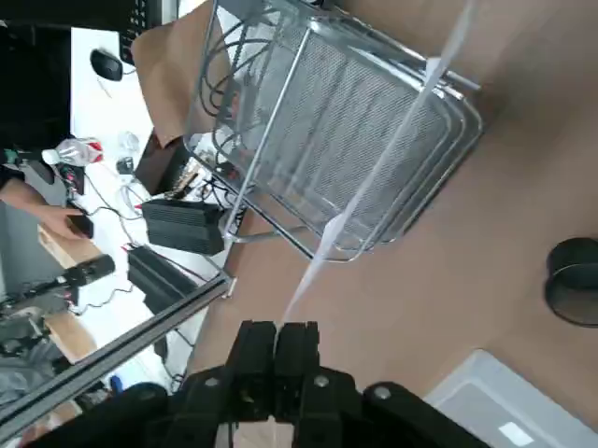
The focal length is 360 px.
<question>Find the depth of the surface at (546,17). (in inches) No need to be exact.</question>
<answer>approximately 18 inches</answer>
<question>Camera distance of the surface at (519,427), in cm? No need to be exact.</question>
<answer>approximately 65 centimeters</answer>
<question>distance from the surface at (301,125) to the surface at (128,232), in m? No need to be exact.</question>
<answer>approximately 0.88 meters</answer>
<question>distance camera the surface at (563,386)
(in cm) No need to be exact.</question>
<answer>approximately 59 centimeters</answer>
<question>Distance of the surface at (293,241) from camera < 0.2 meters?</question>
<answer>nope</answer>
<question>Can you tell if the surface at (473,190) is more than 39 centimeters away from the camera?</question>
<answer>yep</answer>
